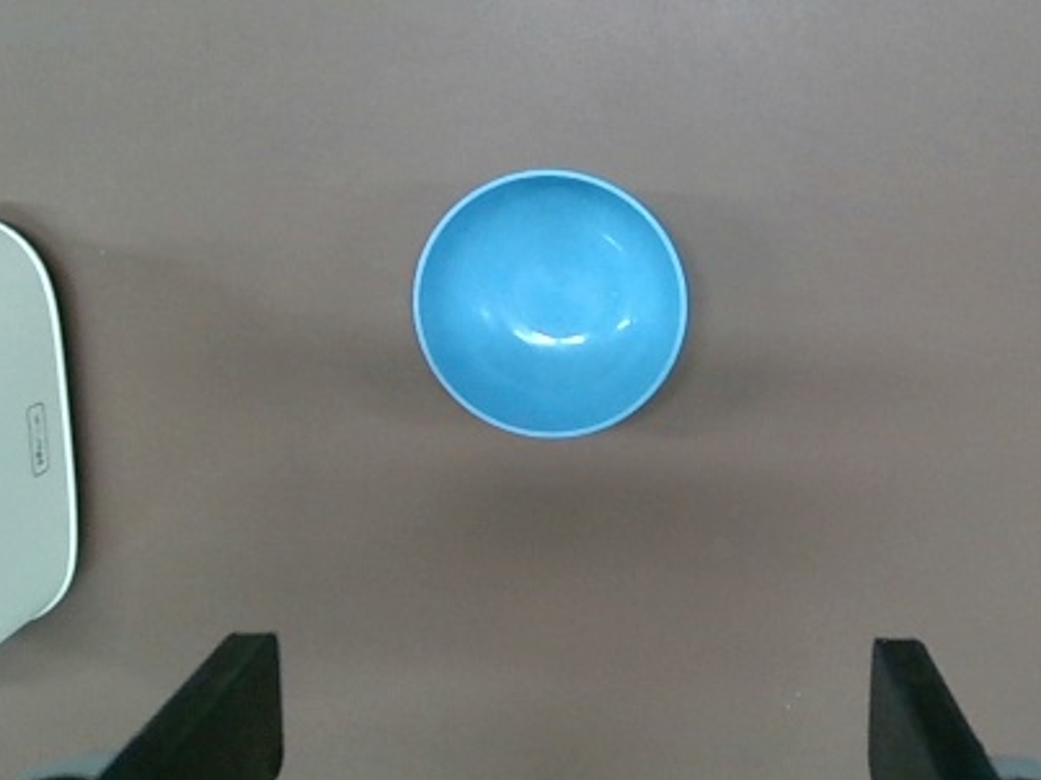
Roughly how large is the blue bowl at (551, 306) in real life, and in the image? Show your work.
Physical size ~ 13.8 cm
Edges: (414, 304), (688, 304)
Size in pixels = 688 - 414 = 274 px
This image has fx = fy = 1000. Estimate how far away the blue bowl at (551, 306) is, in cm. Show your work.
Distance from the camera = focal length * physical size / size in pixels = 1000 * 13.8 / 274 = 50.4 cm
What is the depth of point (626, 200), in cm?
49.1
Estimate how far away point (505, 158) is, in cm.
53.3
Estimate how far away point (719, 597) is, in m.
0.574
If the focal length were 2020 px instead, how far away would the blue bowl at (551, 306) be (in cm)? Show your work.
Distance from the camera = focal length * physical size / size in pixels = 2020 * 13.8 / 274 = 101.7 cm
